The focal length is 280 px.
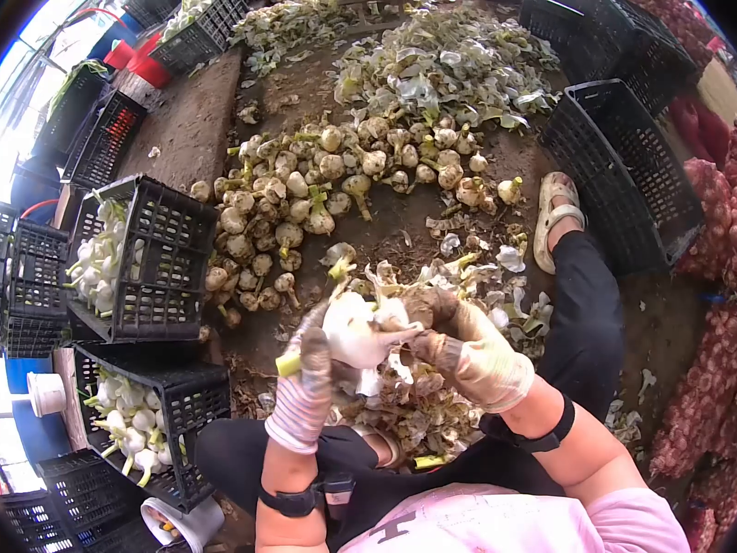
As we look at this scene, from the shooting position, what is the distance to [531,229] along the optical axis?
591 millimetres

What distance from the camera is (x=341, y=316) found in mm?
236

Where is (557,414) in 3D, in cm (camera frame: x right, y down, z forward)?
(18.3, 13.1, 20.3)

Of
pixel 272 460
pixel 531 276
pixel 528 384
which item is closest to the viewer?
pixel 528 384

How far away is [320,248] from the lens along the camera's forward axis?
682 millimetres

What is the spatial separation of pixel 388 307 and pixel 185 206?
1.541ft

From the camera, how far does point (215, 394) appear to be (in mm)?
530

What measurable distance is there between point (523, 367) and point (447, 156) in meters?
0.521

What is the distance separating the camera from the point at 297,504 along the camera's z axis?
8.54 inches

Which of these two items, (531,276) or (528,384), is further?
(531,276)

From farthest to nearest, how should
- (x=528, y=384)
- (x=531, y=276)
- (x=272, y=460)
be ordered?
(x=531, y=276) → (x=272, y=460) → (x=528, y=384)

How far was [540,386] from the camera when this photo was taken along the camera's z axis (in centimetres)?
21.4

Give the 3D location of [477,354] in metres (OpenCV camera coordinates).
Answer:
(0.085, 0.061, 0.203)

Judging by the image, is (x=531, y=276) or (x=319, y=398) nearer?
(x=319, y=398)

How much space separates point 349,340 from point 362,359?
0.020m

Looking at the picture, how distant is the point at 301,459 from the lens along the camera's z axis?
0.234 metres

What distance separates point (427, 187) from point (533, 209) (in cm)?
27.1

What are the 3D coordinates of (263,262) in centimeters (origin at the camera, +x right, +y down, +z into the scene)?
(-25.1, -3.4, 64.5)

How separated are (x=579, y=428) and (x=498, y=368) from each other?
0.154 m

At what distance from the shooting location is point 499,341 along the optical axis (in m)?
0.217

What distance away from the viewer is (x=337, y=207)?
25.14 inches

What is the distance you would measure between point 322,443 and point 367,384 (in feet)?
0.467
